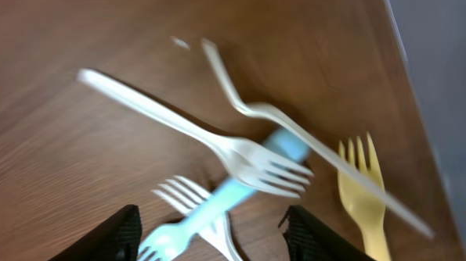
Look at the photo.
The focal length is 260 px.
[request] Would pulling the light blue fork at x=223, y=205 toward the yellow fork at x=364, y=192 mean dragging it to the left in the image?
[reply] No
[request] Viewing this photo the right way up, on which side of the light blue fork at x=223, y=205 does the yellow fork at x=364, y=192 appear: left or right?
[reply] Right
